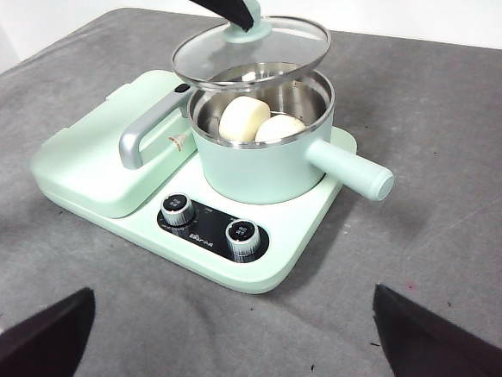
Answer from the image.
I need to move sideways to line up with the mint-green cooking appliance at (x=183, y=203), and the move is 5.4 centimetres to the left.
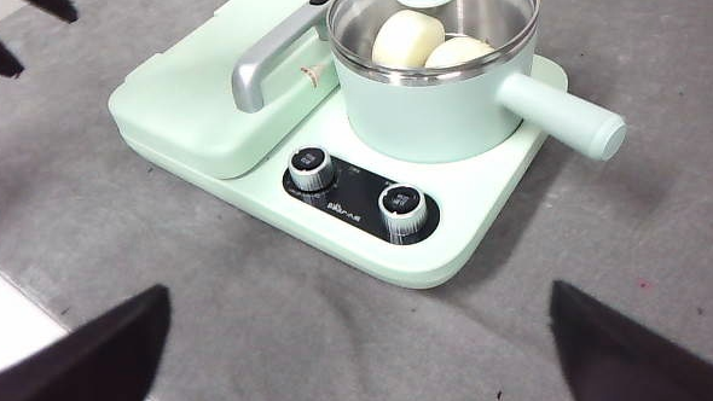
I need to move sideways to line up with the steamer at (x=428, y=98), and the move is 4.7 centimetres to the right.
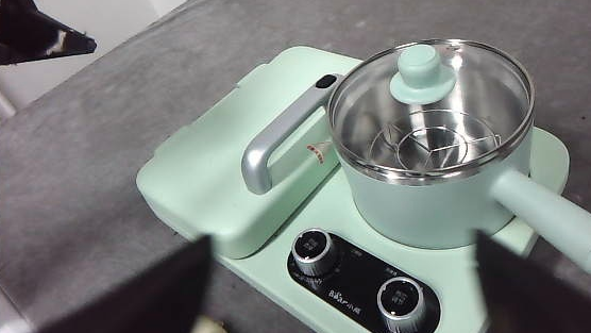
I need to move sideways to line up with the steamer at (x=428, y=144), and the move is 7.0 centimetres to the right.
